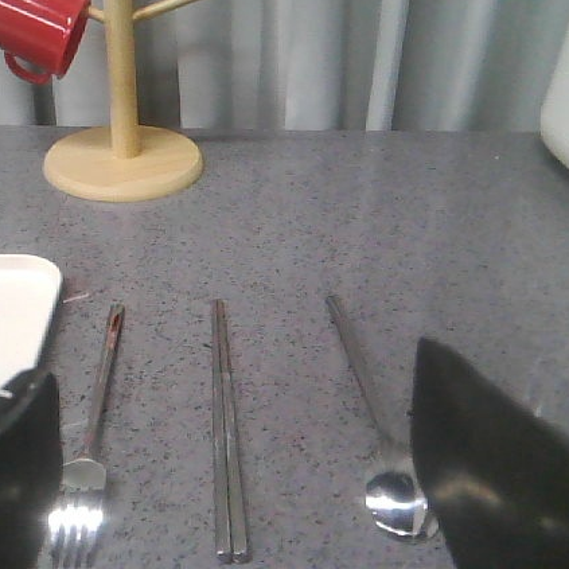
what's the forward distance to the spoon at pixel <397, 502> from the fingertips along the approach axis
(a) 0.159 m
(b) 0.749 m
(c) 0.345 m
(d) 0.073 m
(a)
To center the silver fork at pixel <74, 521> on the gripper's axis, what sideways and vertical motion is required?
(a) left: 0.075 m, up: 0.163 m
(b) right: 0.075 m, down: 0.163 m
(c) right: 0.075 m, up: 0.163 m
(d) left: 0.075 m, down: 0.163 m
(d)
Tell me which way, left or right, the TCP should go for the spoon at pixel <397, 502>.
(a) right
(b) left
(a)
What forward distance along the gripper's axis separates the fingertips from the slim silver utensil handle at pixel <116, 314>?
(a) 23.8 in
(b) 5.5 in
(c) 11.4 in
(c)
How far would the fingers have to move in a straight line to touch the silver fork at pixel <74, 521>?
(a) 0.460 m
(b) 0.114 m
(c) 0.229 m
(c)
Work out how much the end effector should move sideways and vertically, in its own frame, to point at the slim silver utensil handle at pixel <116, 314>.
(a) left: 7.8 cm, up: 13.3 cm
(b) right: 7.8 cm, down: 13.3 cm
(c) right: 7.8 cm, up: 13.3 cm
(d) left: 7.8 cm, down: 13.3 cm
(d)
